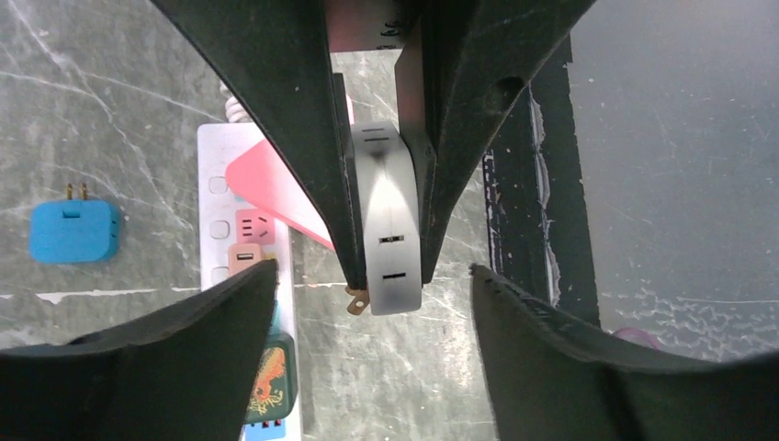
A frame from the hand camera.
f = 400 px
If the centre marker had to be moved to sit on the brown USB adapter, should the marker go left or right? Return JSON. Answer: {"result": "left"}
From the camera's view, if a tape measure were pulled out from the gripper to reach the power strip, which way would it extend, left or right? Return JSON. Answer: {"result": "left"}
